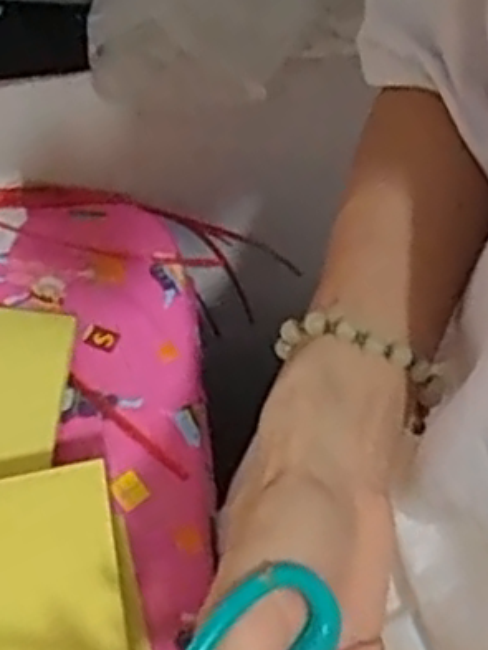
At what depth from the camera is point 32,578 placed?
20.56 inches

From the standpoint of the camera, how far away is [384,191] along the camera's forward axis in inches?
15.89

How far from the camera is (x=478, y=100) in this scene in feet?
1.28

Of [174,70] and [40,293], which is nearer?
[174,70]

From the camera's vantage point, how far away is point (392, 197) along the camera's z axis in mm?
401

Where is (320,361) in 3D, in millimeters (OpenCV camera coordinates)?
(26, 12, 354)

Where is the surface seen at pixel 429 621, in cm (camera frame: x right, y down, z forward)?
(6.9, 10.8, 39.6)

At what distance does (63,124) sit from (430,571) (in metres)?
0.41

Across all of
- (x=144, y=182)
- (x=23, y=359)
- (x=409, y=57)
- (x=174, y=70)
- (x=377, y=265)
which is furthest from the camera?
(x=144, y=182)

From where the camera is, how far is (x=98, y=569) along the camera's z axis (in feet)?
1.71

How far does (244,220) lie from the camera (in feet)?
2.63

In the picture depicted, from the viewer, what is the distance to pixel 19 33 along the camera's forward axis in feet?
2.07

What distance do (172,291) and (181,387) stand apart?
2.77 inches

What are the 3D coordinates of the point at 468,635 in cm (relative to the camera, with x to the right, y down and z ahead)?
(7.8, 10.7, 37.1)

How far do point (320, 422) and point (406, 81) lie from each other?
0.556 feet

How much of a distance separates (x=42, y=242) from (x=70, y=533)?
0.26 meters

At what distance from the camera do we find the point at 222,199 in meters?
0.77

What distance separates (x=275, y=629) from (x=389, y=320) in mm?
125

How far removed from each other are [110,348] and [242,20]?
24.5 centimetres

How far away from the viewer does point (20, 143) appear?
698 mm

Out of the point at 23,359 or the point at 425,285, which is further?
the point at 23,359

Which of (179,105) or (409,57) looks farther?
(179,105)

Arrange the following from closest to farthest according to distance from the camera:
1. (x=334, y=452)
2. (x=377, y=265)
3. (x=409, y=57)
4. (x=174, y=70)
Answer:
1. (x=334, y=452)
2. (x=377, y=265)
3. (x=409, y=57)
4. (x=174, y=70)
